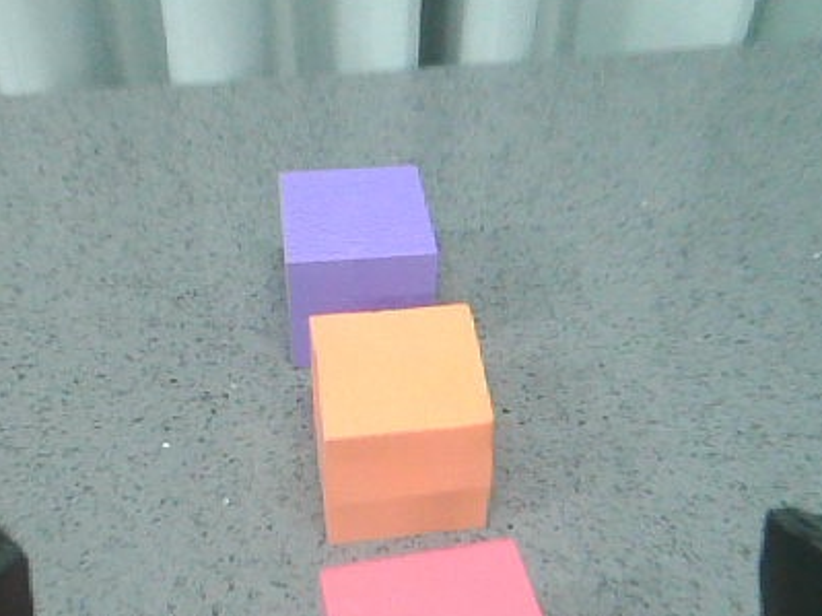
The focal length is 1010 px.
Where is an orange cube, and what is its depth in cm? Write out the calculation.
Position in the image: (402, 404)
Opposite edges: (393, 312), (415, 531)
Apparent size = √((415 − 393)² + (531 − 312)²) = 220 px
Physical size ≈ 8.0 cm
Depth = focal length × physical size / apparent size = 1010 × 8.0 / 220 = 36.7 cm
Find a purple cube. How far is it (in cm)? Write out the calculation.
Position in the image: (357, 225)
Opposite edges: (287, 269), (437, 259)
Apparent size = √((437 − 287)² + (269 − 259)²) = 150 px
Physical size ≈ 5.9 cm
Depth = focal length × physical size / apparent size = 1010 × 5.9 / 150 = 39.7 cm
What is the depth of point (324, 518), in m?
0.38
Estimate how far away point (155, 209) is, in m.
0.51
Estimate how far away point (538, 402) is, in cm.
42.5
